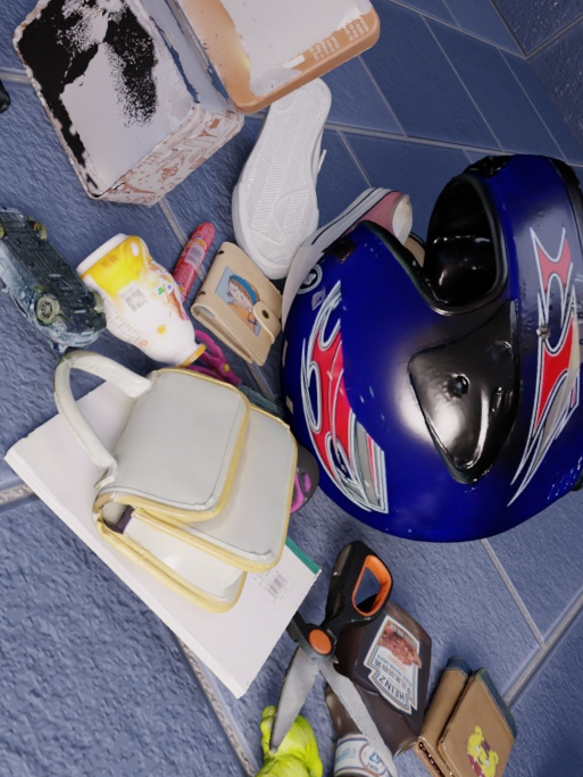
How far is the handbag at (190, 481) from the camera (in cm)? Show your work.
Edges: (190, 369), (190, 601)
Actual span: about 15.2 cm
Apparent span = 601 - 369 = 232 px
Focal length: about 1040 px
Distance from the camera = focal length * actual span / apparent span = 1040 * 15.2 / 232 = 68.1 cm
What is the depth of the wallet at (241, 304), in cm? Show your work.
Edges: (224, 242), (261, 366)
Actual span: about 11.6 cm
Apparent span = sqrt((261 - 224)^2 + (366 - 242)^2) = 129 px
Distance from the camera = focal length * actual span / apparent span = 1040 * 11.6 / 129 = 93.5 cm
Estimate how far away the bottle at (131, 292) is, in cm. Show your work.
Edges: (115, 235), (184, 365)
Actual span: about 11.0 cm
Apparent span = sqrt((184 - 115)^2 + (365 - 235)^2) = 147 px
Distance from the camera = focal length * actual span / apparent span = 1040 * 11.0 / 147 = 77.8 cm
